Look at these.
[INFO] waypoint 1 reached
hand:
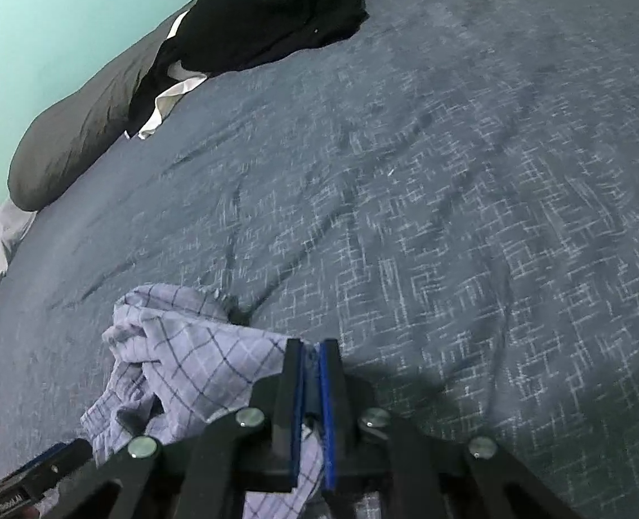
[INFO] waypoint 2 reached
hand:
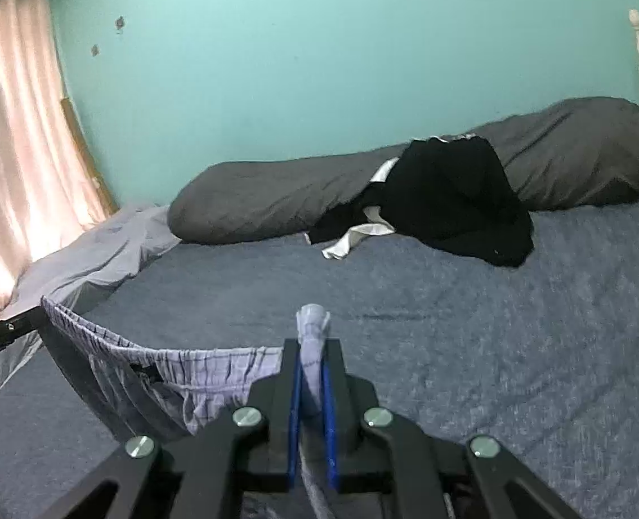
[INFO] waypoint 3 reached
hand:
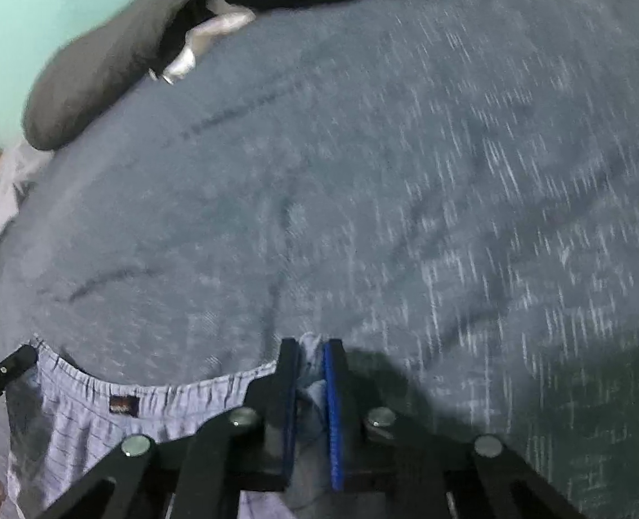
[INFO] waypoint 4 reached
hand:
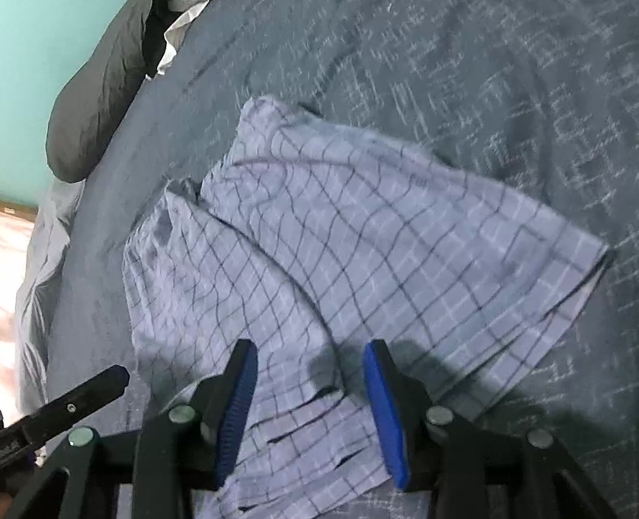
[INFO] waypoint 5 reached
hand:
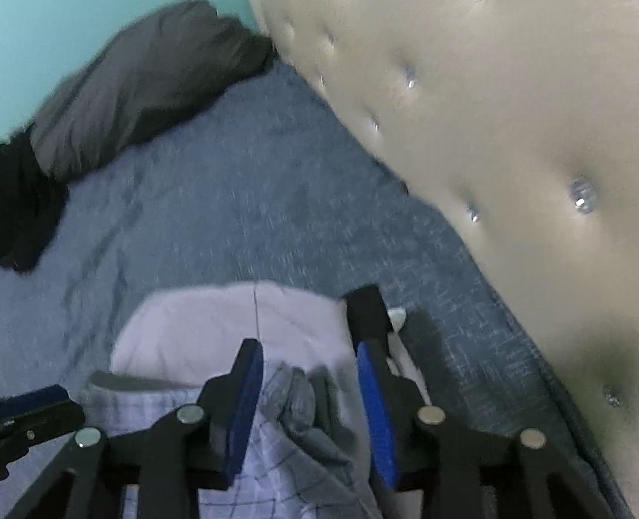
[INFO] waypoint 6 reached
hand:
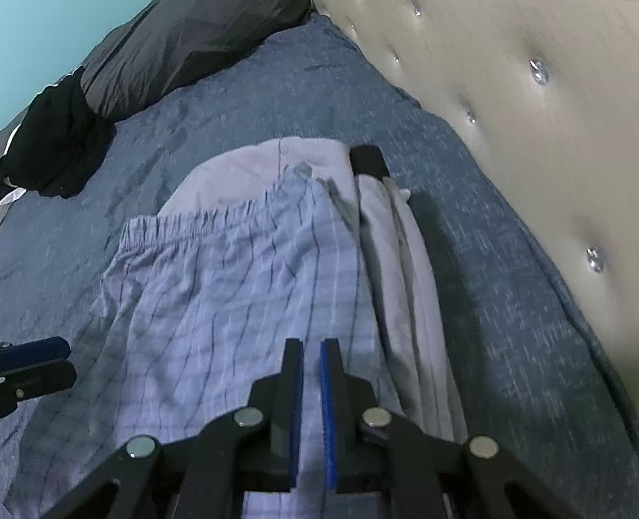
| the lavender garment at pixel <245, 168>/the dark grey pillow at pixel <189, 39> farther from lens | dark grey pillow |
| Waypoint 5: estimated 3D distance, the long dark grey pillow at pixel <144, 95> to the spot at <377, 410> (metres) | 0.765 |
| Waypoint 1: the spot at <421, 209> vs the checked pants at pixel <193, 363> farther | spot at <421, 209> |
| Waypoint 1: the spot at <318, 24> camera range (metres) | 0.524 |
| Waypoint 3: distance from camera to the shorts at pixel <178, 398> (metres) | 0.157 |
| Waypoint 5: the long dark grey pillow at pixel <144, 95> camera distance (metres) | 0.615 |
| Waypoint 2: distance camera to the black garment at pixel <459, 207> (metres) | 0.843 |
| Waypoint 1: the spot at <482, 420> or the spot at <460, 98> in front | spot at <482, 420> |
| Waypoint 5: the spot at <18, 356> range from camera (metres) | 0.398 |
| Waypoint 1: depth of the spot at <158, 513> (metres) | 0.051 |
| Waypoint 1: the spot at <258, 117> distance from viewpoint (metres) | 0.426 |
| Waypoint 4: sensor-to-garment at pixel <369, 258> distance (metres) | 0.146 |
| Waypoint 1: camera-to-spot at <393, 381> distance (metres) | 0.165 |
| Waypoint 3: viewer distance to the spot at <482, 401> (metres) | 0.110 |
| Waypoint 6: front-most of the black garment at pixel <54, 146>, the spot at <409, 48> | spot at <409, 48> |
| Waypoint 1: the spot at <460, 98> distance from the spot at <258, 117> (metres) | 0.267 |
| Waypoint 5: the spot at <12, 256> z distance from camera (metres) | 0.574 |
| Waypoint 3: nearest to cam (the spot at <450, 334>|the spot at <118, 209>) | spot at <450, 334> |
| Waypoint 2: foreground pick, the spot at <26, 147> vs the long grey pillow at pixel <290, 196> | long grey pillow at pixel <290, 196> |
